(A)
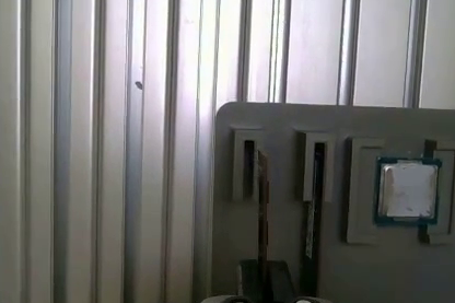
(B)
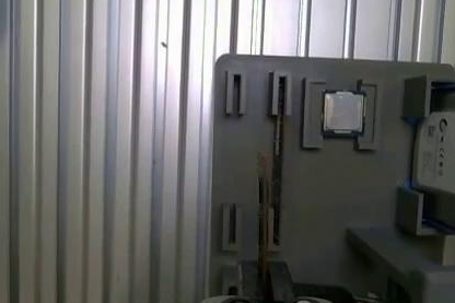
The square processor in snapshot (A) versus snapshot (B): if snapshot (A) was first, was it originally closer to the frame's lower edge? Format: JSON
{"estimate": "yes"}
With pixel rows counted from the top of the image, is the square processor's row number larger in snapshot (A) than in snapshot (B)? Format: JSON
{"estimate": "yes"}
